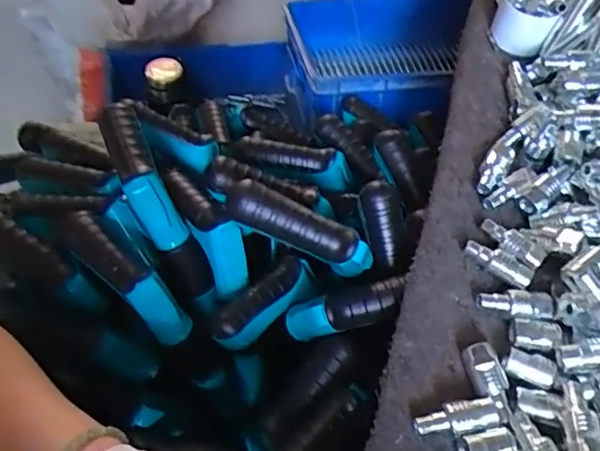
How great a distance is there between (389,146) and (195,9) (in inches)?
31.00

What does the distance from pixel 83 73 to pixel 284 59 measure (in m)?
0.453

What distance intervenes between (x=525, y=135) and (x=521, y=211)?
7.6 centimetres

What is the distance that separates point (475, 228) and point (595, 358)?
0.435 feet

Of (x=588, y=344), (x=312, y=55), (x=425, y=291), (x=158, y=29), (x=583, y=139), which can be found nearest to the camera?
(x=588, y=344)

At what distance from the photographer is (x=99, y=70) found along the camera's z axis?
1257 millimetres

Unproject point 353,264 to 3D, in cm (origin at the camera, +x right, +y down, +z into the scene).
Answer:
(4.2, 3.0, 45.5)

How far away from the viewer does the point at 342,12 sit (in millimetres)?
1059

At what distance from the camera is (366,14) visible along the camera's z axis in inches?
42.91

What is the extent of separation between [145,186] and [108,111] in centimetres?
11.2

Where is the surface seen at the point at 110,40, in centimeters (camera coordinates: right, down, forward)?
(-39.1, -38.1, 118.5)

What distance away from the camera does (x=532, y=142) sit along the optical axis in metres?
0.493

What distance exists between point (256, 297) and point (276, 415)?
10.0cm

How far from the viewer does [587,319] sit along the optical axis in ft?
1.285

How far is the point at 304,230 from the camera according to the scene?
1.454 feet

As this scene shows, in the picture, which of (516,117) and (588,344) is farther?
(516,117)

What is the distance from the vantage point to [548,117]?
496 millimetres

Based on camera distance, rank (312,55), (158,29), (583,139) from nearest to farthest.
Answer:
(583,139) → (312,55) → (158,29)

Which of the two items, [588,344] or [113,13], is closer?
[588,344]

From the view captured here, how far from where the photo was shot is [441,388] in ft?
1.276

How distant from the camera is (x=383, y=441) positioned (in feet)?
1.223

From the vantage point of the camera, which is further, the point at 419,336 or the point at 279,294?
the point at 279,294

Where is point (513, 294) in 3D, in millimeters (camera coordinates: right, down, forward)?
(155, 50, 416)
